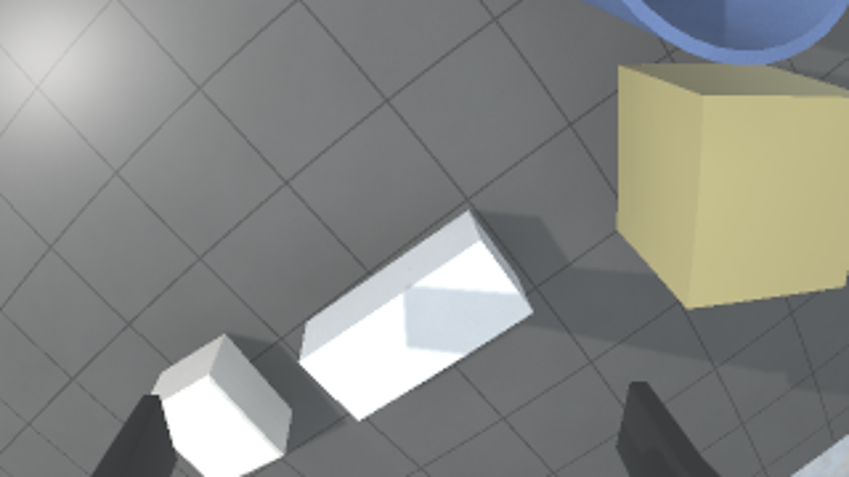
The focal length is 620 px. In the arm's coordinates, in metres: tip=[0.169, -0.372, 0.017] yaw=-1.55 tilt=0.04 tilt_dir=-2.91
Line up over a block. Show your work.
Block: at (415, 319)
Spot straight below the gripper: (388, 251)
Gap right in the image ~ 0.008 m
Gap up in the image ~ -0.012 m
Image right, in the arm's axes = (cos(yaw), sin(yaw)) = (cos(-1.55), sin(-1.55)) = (0.021, -1.000)
Image up, in the arm's axes = (-sin(yaw), cos(yaw)) = (1.000, 0.021)
Move = gap right * image right + gap up * image up = 0.008 * (0.021, -1.000) + (-0.012) * (1.000, 0.021) = (-0.012, -0.008) m
New position = tip + move = (0.169, -0.372) + (-0.012, -0.008) = (0.157, -0.380) m
Length of the move = sqrt((-0.012)**2 + (-0.008)**2) = 0.014 m
Lined up before the move (within 0.02 m)? 0.014 < 0.02, so yes
